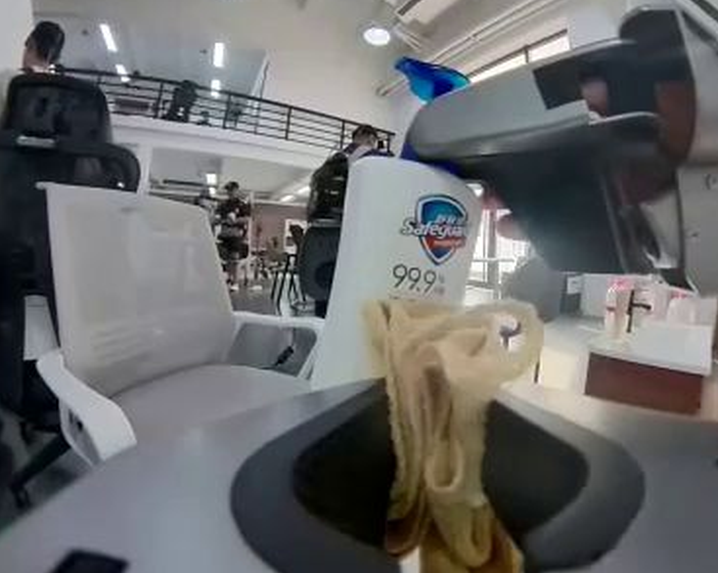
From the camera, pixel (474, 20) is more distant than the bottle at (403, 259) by 3.3 m.
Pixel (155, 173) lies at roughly 4.7 m from the camera.
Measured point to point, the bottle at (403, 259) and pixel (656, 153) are 0.1 m apart.
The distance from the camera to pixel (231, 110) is 4.8 m.
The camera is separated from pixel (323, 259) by 1.7 m.
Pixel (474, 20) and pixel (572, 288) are 4.6 m apart.
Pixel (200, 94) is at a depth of 4.5 m.
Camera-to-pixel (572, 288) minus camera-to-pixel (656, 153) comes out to 3.0 m.
